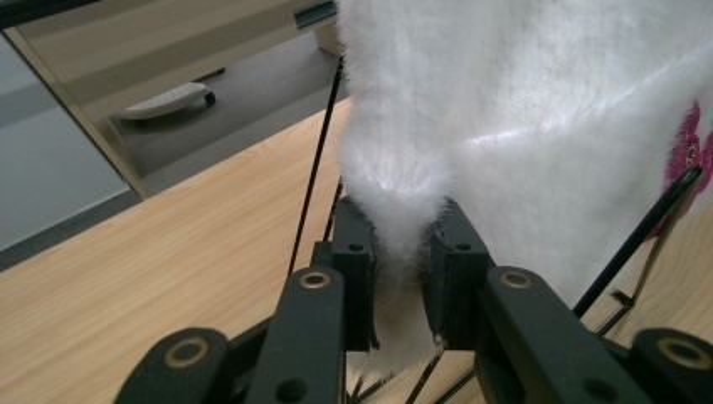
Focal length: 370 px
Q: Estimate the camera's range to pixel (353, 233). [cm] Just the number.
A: 8.5
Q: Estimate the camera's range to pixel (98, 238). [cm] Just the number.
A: 36.5
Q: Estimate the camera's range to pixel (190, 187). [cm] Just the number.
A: 40.1
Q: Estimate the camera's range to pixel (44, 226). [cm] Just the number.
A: 115.5
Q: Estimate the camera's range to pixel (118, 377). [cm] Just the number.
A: 26.1
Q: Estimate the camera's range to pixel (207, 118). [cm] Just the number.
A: 165.5
